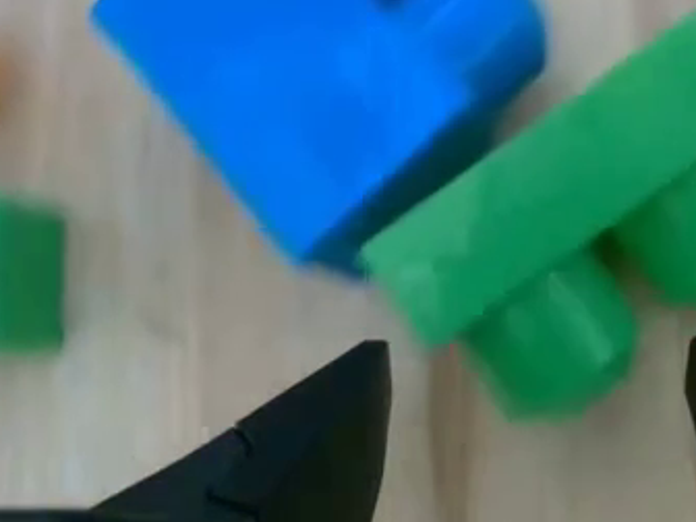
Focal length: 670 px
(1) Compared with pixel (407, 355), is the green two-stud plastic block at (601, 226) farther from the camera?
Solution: No
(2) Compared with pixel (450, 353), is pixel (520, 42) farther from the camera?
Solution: No
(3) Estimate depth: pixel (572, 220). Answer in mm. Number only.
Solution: 99
